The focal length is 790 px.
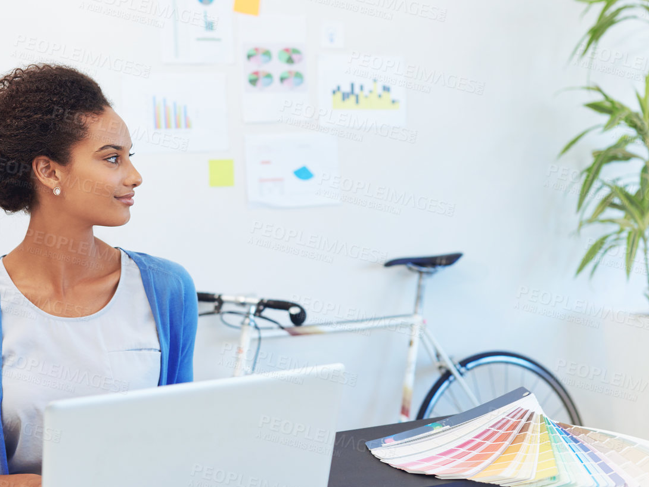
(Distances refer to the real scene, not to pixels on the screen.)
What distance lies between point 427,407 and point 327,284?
1.94ft

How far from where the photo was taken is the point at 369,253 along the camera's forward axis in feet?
9.14

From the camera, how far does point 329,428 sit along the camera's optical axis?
910mm

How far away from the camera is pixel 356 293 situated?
278 centimetres

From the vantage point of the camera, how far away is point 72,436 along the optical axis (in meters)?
0.77

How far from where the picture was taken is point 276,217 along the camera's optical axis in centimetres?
263

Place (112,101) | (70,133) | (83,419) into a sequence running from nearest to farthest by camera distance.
(83,419), (70,133), (112,101)

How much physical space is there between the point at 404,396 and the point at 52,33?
164 cm

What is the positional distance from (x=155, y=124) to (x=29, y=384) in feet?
4.19

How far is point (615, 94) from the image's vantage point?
124 inches

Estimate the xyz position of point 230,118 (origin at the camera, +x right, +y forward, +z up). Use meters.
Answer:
(-0.30, 2.55, 0.40)

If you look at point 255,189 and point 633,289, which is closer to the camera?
point 255,189

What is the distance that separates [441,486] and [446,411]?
6.58 feet

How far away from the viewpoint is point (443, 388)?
2865 mm

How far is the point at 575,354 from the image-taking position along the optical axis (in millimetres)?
3187

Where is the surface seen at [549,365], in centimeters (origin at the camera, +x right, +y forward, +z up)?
(90, 317, -49)

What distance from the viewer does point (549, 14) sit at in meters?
3.00

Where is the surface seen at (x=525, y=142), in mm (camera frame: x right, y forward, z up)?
(761, 3020, 382)

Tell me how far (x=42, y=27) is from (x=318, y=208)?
1.03 m

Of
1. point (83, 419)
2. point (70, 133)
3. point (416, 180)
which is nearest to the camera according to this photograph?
point (83, 419)

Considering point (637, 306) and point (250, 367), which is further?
point (637, 306)

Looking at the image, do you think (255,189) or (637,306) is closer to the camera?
(255,189)

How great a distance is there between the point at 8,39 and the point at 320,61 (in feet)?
3.20
